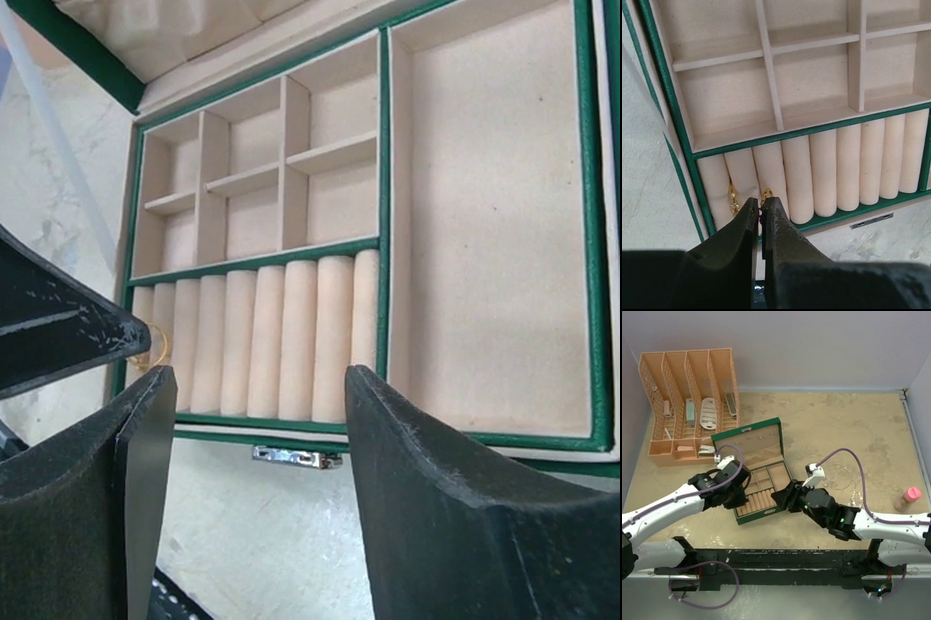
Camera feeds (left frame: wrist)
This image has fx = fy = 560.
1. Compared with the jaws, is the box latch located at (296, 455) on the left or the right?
right
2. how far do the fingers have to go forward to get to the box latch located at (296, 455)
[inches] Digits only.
0.3
